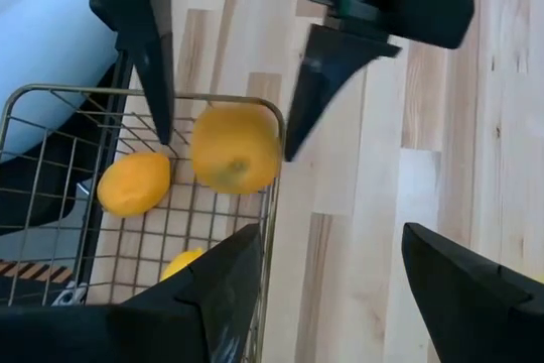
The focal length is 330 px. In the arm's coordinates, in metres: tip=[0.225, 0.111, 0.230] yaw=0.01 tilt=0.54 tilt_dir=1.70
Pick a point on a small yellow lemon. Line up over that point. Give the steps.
Small yellow lemon: at (135, 179)
Going straight down, the gripper lands at: (328, 241)
Offset right in the image ≈ -0.185 m
Offset up in the image ≈ 0.057 m
Image right, in the arm's axes = (cos(yaw), sin(yaw)) = (cos(0.01), sin(0.01)) = (1.000, 0.010)
Image up, in the arm's axes = (-sin(yaw), cos(yaw)) = (-0.010, 1.000)
Move = offset right × image right + offset up × image up = -0.185 × (1.000, 0.010) + 0.057 × (-0.010, 1.000) = (-0.186, 0.055) m
Goal = tip + move = (0.225, 0.111) + (-0.186, 0.055) = (0.039, 0.166) m
Distance to move = √((-0.186)² + 0.055²) = 0.194 m
Already lined up (within 0.02 m)? 0.194 ≥ 0.02, so no
